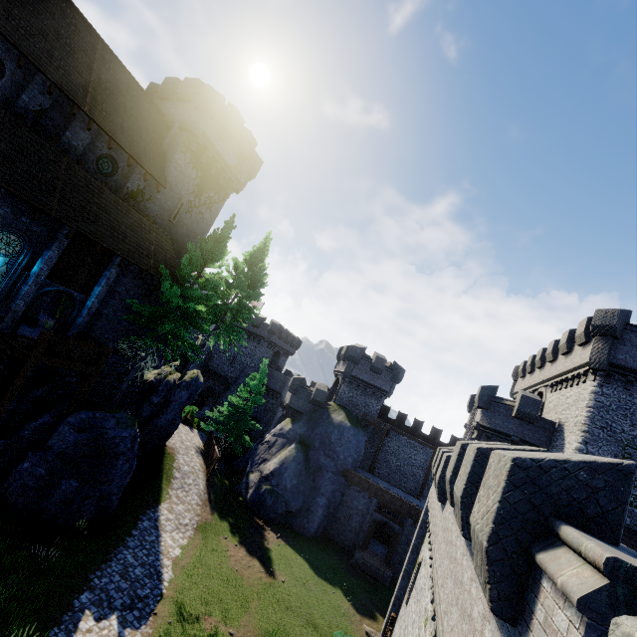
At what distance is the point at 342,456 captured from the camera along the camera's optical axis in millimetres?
30141

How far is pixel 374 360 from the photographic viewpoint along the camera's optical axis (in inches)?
1387

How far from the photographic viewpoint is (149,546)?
17703 mm

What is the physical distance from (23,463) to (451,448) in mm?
21889

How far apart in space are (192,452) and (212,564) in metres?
11.5

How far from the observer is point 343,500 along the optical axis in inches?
1130

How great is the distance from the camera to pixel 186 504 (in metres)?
22.5

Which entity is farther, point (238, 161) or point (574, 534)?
point (238, 161)

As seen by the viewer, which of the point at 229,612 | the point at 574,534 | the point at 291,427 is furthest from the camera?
the point at 291,427

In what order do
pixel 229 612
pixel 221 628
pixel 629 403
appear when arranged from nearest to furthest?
pixel 221 628 → pixel 229 612 → pixel 629 403

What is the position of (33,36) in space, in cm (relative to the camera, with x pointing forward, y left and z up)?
(1517, 1358, 1344)

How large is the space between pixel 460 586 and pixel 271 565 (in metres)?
18.8

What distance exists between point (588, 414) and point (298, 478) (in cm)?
2194

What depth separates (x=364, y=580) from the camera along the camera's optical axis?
936 inches

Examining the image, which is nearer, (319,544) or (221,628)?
(221,628)

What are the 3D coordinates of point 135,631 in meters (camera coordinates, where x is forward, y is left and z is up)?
(12.86, 7.37, -12.64)

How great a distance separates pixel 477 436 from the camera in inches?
1032

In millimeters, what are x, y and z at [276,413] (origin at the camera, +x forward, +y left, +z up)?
(44875, 5960, -13392)

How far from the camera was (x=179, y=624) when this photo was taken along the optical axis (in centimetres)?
1400

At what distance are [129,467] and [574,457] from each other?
2037cm

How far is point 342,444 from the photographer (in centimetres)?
3066

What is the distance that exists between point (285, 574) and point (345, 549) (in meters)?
8.96
